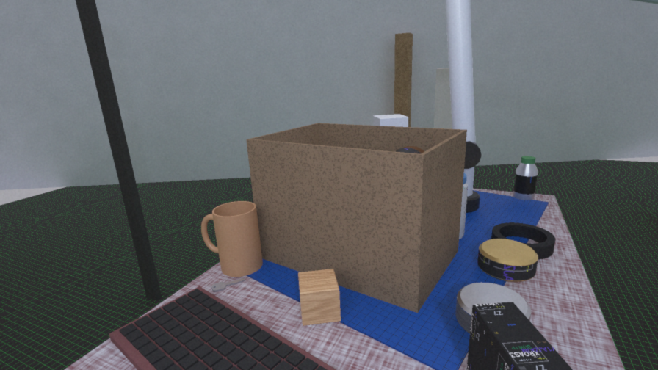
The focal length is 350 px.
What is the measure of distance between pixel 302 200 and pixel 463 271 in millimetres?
287

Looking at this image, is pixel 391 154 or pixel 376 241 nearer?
pixel 391 154

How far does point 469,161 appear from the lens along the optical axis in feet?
2.495

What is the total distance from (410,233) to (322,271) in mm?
135

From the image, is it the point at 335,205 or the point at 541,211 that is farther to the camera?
the point at 541,211

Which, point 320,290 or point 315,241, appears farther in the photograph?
point 315,241

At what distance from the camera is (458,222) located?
603 mm

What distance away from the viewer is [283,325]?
0.467m

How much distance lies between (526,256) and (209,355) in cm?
46.9

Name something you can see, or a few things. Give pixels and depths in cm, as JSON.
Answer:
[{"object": "bottle", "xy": [526, 179], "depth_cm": 83.8}, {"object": "can", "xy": [507, 260], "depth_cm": 52.6}, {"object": "cube", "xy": [319, 296], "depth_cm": 44.9}]

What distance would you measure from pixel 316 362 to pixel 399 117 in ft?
1.939

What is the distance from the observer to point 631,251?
2.181 meters

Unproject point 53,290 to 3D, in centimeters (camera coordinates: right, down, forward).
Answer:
(-163.7, 62.6, 206.4)

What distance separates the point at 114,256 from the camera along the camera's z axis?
2.435 meters

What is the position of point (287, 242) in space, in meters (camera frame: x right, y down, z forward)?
(-0.070, 0.097, 0.585)

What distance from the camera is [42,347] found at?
1611mm

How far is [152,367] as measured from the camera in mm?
390

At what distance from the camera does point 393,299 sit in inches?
19.31
